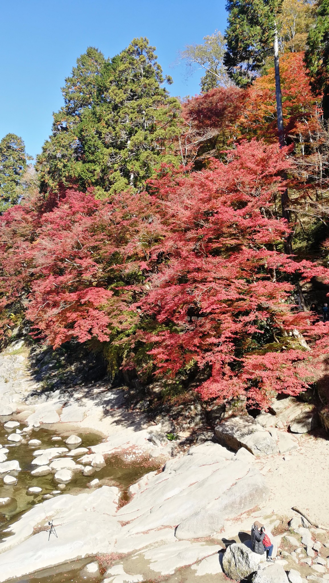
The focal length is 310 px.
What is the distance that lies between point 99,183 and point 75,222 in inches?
209

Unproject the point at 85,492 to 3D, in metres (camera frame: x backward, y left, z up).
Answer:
(-10.85, 2.77, -7.01)

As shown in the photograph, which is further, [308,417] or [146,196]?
[146,196]

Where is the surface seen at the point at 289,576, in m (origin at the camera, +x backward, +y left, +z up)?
(-6.07, -2.44, -5.58)

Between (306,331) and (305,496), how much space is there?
18.6ft

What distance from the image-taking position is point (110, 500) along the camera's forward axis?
10180 mm

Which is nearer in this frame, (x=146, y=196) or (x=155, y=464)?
(x=155, y=464)

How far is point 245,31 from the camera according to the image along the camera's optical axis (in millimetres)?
18109

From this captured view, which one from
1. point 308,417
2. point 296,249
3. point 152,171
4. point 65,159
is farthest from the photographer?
point 65,159

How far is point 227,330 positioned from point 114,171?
52.7 ft

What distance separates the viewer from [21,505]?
10.4 metres

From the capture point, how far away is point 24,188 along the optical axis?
40.4 m

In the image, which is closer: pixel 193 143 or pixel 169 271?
pixel 169 271

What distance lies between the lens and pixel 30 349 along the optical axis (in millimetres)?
26516

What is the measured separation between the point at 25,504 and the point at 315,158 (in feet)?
56.5

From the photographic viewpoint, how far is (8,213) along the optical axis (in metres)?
30.4

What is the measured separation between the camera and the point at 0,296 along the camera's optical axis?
1194 inches

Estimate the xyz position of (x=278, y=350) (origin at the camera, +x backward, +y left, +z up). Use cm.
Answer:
(-1114, -408, -211)

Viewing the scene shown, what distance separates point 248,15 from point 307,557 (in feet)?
80.3

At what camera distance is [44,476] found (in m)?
12.0

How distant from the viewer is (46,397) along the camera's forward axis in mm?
20078

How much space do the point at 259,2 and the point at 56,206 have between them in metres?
18.7

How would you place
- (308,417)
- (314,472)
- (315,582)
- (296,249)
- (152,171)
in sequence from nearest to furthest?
(315,582) < (314,472) < (308,417) < (296,249) < (152,171)
